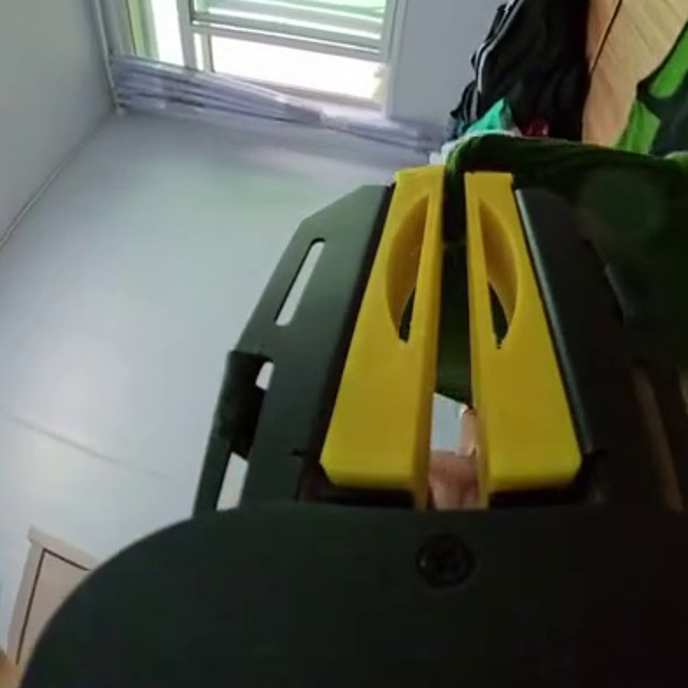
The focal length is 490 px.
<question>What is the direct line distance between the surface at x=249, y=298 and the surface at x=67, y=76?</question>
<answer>around 6.2 feet</answer>
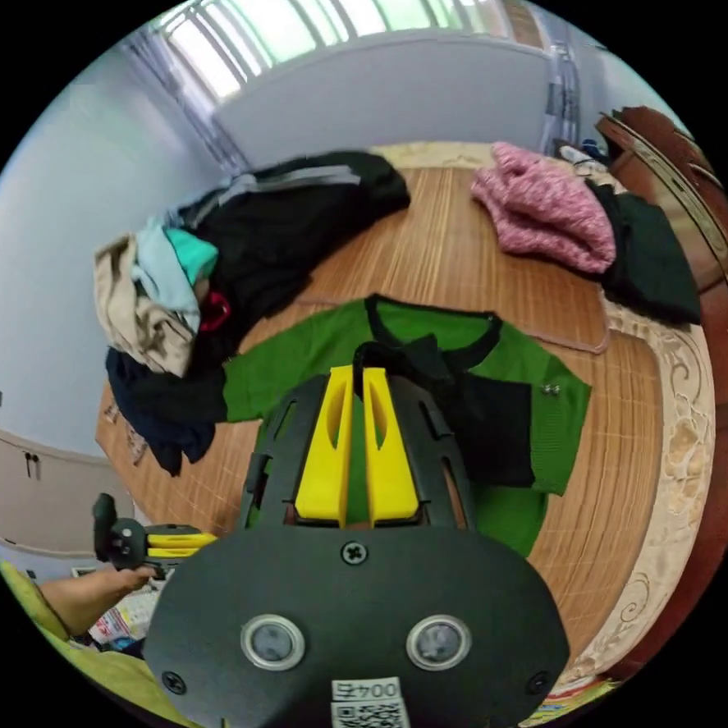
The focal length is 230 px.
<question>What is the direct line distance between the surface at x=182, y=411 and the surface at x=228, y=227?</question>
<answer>around 1.4 feet</answer>
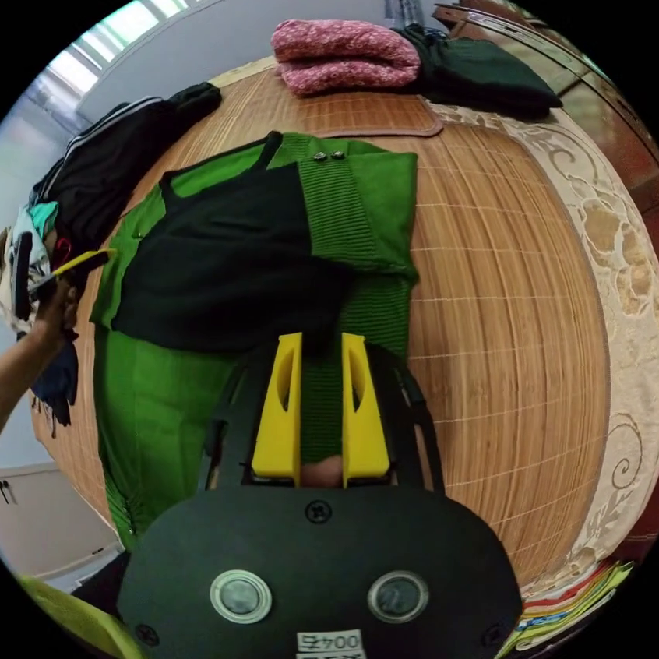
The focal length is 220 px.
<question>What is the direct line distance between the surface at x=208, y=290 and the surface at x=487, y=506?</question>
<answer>around 1.2 feet</answer>
